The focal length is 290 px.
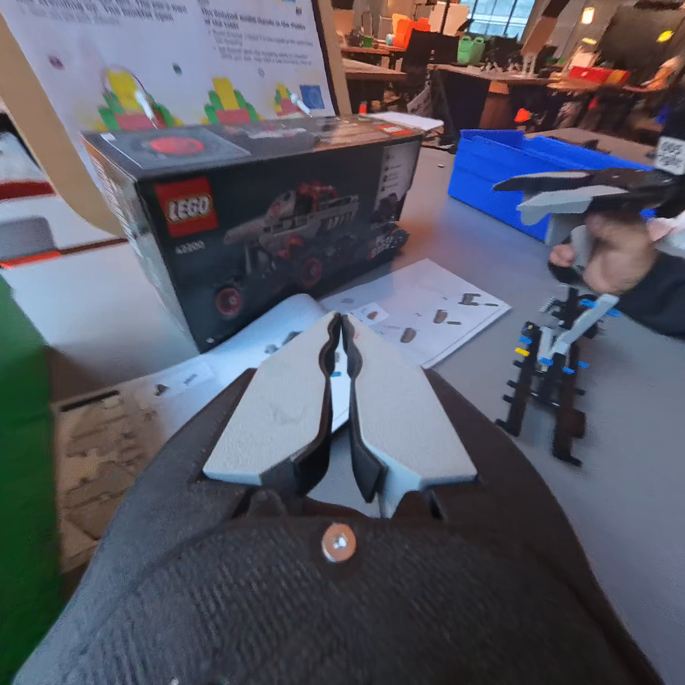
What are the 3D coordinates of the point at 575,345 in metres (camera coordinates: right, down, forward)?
(0.215, 0.003, 0.266)

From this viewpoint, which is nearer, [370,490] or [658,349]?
[370,490]

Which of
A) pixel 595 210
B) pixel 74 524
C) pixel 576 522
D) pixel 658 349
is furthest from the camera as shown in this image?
pixel 658 349

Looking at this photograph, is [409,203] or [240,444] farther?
[409,203]

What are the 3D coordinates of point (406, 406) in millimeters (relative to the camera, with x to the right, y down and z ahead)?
(18, 18, 81)

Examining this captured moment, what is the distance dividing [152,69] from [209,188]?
0.578 feet

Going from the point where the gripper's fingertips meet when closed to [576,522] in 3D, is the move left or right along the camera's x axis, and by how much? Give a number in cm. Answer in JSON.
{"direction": "right", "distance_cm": 15.4}

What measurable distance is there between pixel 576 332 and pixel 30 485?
36.3cm

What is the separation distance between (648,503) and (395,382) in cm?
24.9

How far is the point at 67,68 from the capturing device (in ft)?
0.696

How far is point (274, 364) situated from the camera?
0.097m

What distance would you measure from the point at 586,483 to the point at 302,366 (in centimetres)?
23.8

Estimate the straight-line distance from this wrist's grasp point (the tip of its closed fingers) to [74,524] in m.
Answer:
0.189

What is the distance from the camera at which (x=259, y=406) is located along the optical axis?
0.081 metres

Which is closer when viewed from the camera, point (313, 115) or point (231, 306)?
point (231, 306)

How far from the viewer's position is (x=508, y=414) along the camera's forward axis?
221 mm

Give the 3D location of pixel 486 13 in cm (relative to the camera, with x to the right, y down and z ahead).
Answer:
(237.3, -541.8, 472.6)

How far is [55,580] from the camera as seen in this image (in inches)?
5.51

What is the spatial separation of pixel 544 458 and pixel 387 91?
585.5 centimetres

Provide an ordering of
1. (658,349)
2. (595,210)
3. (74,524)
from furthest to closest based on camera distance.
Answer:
(658,349), (595,210), (74,524)

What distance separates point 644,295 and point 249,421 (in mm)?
441

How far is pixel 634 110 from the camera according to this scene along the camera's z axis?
12.804 ft

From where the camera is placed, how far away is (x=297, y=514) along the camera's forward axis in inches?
6.80

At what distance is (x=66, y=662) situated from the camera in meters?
0.041

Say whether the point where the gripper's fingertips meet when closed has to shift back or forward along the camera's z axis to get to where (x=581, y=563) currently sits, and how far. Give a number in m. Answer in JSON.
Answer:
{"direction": "back", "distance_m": 0.101}

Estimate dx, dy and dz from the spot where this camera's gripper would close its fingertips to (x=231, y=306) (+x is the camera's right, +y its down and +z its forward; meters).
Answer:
(-0.091, -0.015, 0.085)

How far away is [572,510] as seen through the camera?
0.637ft
